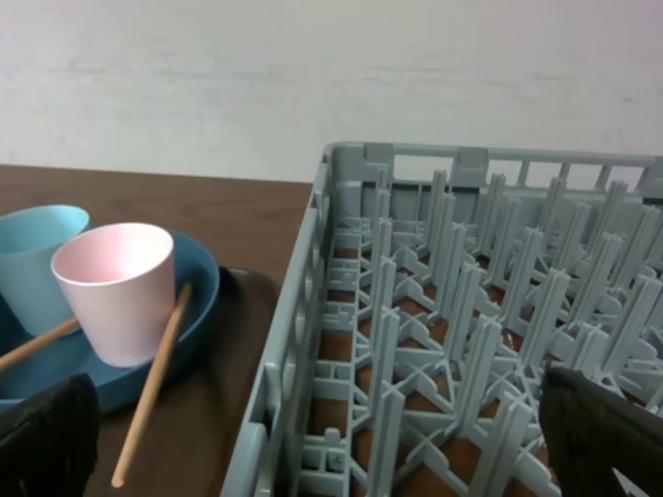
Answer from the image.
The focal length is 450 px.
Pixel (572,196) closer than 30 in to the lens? yes
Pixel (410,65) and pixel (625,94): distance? ~9.9 in
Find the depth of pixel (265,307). ~15.2 in
